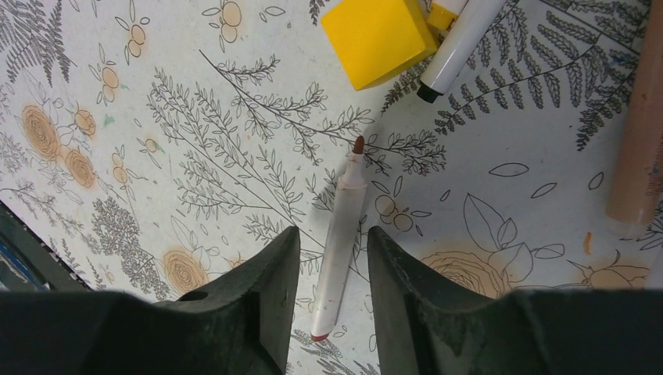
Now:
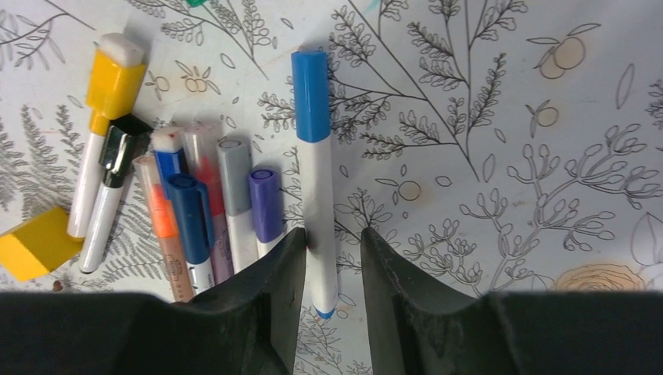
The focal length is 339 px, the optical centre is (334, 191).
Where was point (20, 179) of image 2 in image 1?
out of view
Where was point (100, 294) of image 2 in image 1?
on the gripper
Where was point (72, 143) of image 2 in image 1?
out of view
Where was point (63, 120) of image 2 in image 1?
out of view
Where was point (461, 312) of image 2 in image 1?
on the gripper
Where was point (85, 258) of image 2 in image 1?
[450, 55]
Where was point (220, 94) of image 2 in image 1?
out of view
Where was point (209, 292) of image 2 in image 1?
on the gripper
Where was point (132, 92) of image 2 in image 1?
out of view
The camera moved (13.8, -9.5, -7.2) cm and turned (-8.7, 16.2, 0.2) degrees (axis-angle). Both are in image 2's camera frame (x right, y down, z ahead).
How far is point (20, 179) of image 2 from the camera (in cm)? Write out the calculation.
Match in image 1: out of view, so can't triangulate
Depth ~ 17.1 cm
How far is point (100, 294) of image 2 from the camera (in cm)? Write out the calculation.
Match in image 1: it moves with the camera, so can't triangulate
Depth ~ 3.5 cm
